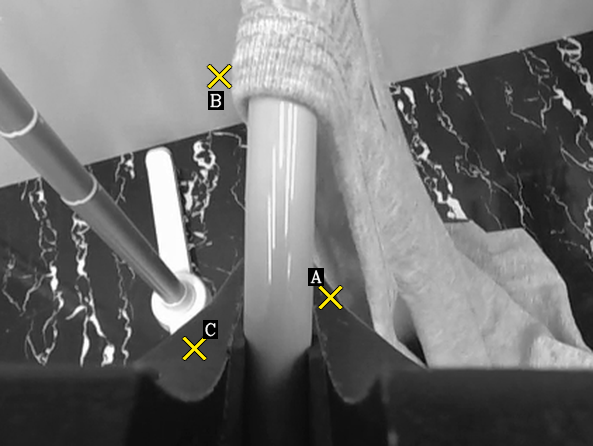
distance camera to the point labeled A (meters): 0.114
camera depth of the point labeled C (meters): 0.087
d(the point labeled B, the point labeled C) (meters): 0.534
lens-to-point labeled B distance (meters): 0.587
